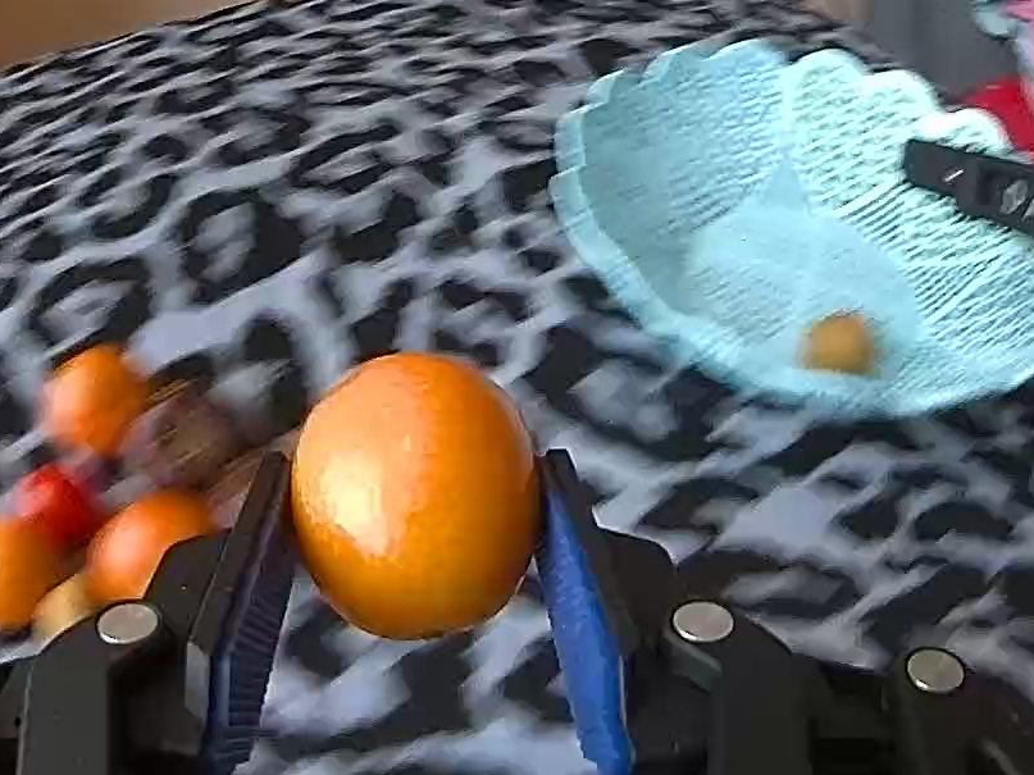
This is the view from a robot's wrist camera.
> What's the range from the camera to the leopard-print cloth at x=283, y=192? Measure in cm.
around 37.4 centimetres
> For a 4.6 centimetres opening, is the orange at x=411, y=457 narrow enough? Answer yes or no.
yes
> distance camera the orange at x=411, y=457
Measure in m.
around 0.103 metres
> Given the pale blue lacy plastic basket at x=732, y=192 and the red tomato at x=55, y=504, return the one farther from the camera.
the pale blue lacy plastic basket
